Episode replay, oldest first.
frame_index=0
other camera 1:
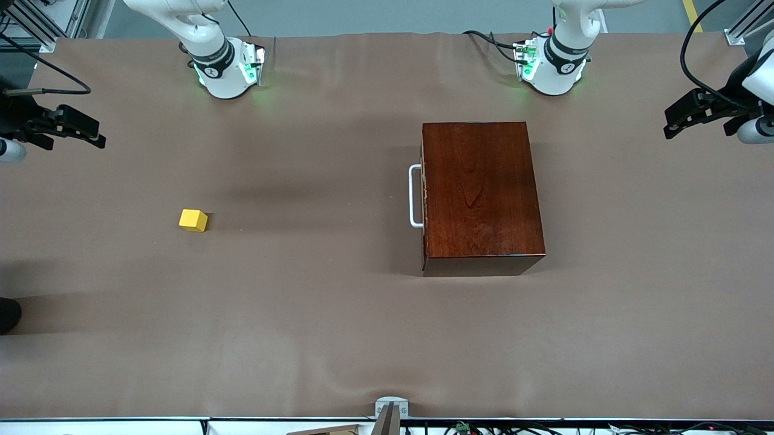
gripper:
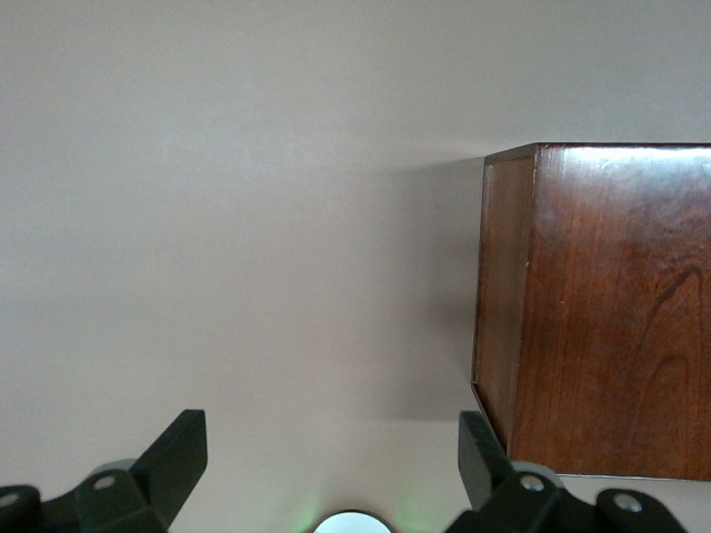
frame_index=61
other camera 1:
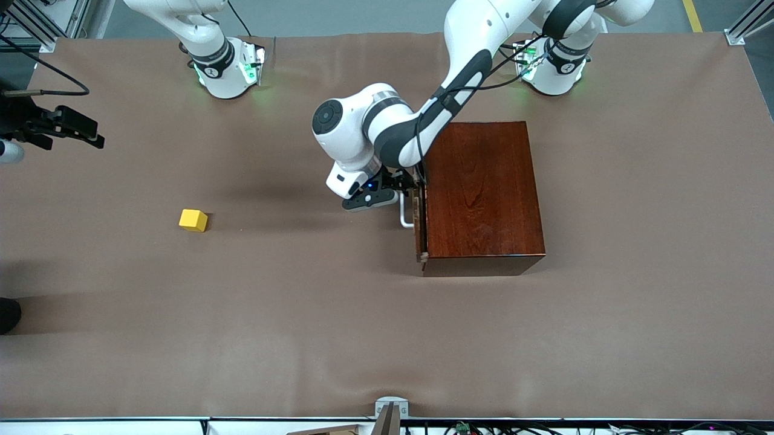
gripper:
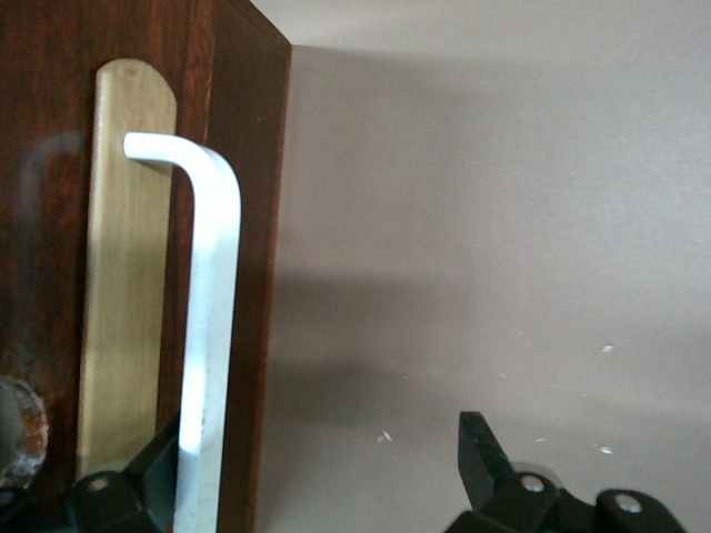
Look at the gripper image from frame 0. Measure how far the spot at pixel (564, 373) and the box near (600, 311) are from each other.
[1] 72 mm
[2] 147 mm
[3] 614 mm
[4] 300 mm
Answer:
1
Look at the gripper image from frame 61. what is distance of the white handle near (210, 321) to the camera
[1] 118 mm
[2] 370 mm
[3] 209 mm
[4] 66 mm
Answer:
1
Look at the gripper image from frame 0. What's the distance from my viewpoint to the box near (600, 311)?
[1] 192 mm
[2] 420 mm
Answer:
2
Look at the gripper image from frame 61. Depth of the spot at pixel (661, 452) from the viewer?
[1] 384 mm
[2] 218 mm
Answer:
2
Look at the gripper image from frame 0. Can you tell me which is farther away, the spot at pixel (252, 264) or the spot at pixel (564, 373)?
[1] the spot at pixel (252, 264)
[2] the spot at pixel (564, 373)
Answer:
1
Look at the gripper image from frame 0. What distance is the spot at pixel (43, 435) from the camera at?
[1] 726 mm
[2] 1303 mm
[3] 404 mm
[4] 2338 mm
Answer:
1
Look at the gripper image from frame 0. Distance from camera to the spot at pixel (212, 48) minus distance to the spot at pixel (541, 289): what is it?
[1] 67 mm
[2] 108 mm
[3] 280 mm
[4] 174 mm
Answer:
4
